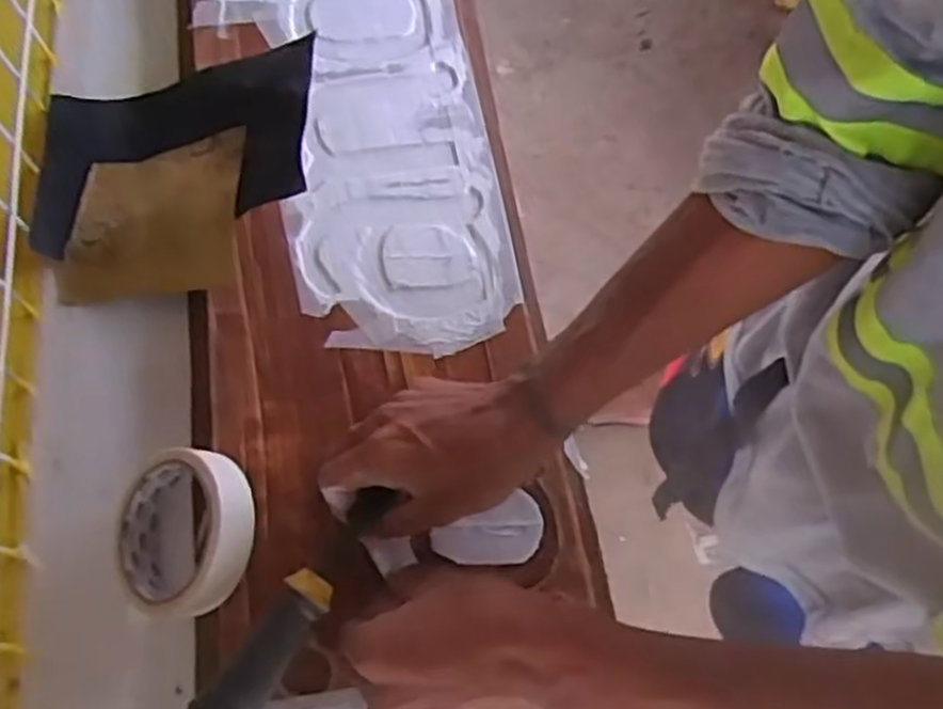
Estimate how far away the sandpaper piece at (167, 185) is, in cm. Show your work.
Edge pixels: (36, 187), (305, 187)
True size ≈ 18.8 cm
Apparent size = 305 - 36 = 269 px
Focal length ≈ 810 px
Depth = focal length · true size / apparent size = 810 · 18.8 / 269 = 56.6 cm
